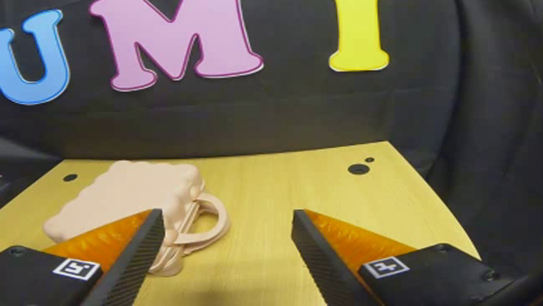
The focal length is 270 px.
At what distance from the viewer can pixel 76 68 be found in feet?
1.60

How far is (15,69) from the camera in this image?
0.44 metres

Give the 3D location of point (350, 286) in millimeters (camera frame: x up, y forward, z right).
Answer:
(-55, 83, 31)

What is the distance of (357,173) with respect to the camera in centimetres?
64.8

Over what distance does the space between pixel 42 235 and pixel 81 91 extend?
43.0 centimetres

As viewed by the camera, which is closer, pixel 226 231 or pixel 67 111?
pixel 226 231

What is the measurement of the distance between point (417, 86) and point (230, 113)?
523 millimetres

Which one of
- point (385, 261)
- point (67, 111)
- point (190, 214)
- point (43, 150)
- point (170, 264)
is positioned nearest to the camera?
point (385, 261)

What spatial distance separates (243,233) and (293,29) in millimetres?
492

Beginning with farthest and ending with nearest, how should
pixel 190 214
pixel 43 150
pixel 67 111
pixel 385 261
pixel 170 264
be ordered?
pixel 43 150, pixel 67 111, pixel 190 214, pixel 170 264, pixel 385 261

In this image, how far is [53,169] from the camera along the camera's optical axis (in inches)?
27.19

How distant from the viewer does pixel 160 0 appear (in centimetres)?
44.3

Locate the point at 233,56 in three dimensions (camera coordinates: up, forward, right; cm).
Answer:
(23.7, 54.1, -7.8)

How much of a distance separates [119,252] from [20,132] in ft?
2.76

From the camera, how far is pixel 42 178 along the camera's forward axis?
2.104 ft

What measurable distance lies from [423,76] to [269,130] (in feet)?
1.54

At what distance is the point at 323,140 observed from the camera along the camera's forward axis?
0.74 m

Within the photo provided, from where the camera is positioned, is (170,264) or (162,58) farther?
(162,58)

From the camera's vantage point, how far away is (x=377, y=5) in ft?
1.68

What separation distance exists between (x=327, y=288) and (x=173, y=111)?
59.9 cm

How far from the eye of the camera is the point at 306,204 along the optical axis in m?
0.57

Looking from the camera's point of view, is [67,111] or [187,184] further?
[67,111]

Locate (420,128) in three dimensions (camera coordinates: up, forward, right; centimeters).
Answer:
(6.8, 73.6, 46.8)
